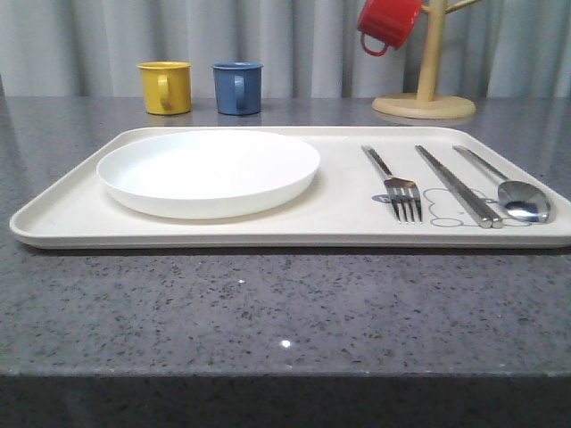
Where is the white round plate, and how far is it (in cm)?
(144, 168), 40.8 cm
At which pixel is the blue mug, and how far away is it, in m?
(238, 83), 0.605 m
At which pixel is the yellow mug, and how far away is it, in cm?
(166, 84), 60.6 cm
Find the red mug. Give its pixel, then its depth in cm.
(391, 21), 60.5 cm
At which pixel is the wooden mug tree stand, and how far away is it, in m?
(425, 105), 0.662 m
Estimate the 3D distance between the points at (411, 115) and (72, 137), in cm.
60.2
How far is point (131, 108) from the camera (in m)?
0.781
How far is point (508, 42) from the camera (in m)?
0.736
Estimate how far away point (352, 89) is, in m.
0.798
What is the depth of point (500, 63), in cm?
74.9
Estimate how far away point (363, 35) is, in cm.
63.3
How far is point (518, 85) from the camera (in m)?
0.779
